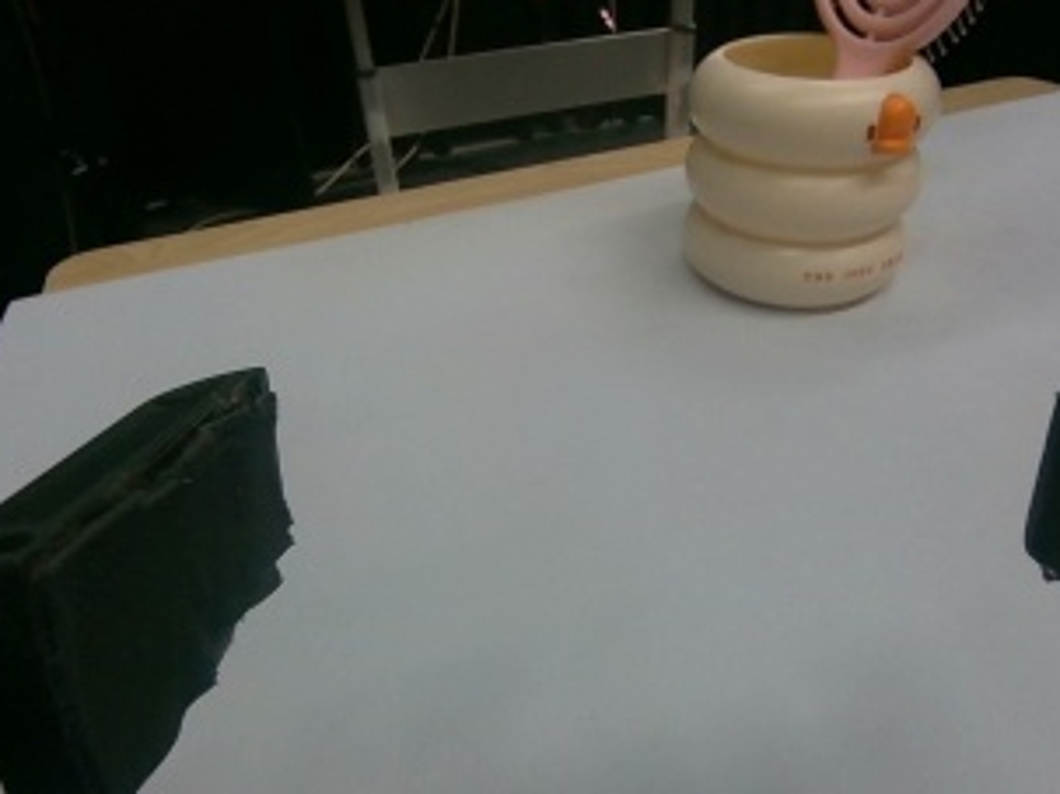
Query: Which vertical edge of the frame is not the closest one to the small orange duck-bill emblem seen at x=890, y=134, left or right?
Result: Left
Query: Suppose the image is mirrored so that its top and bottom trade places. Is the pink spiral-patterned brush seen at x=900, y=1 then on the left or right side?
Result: Right
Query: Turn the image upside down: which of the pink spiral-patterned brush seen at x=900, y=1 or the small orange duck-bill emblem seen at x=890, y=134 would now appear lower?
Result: The pink spiral-patterned brush
